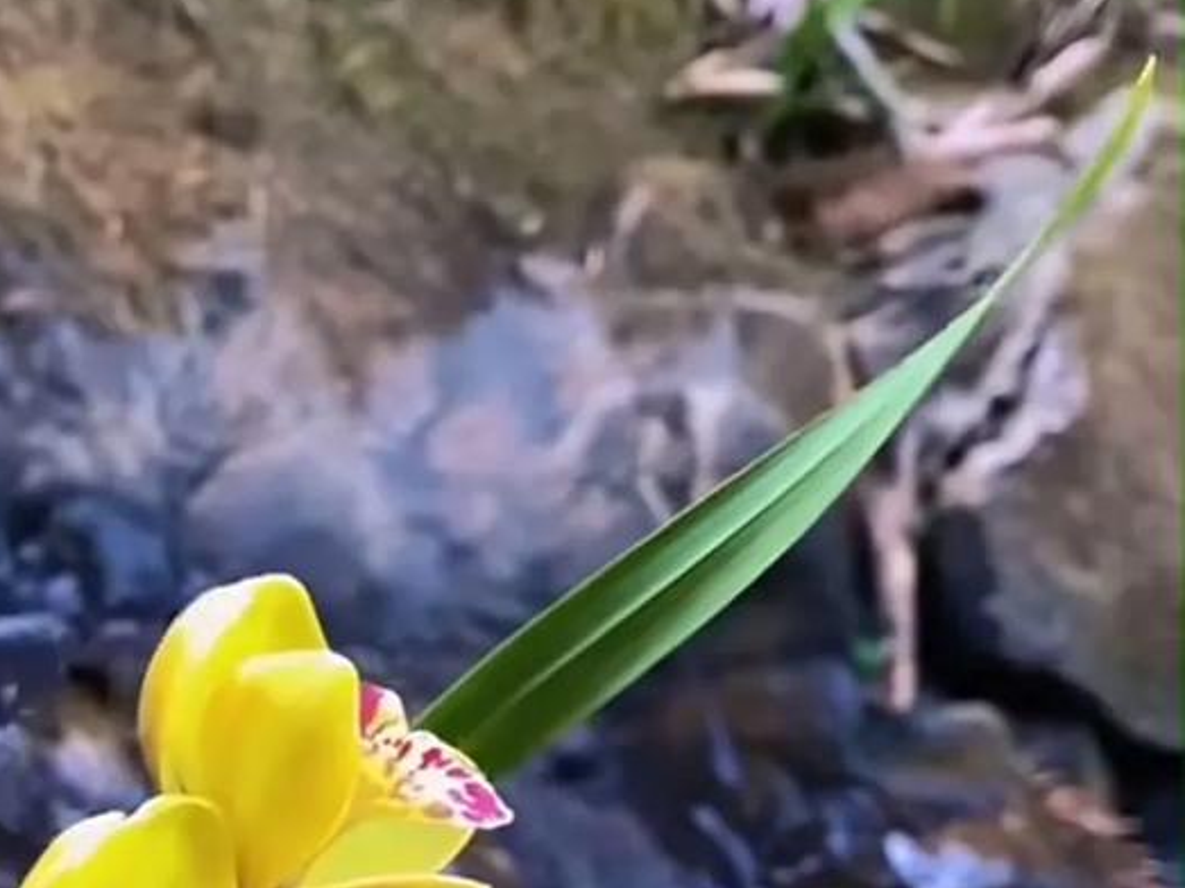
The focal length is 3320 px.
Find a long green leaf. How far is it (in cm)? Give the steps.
Position in the image: (714, 538)
Endpoints: (472, 753), (1147, 100)
Span in pixels = √((1147 - 472)² + (753 - 100)²) = 939 px
Real span ≈ 15.2 cm
Distance = focal length · real span / span in pixels = 3320 · 15.2 / 939 = 53.7 cm
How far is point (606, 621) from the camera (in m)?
0.537
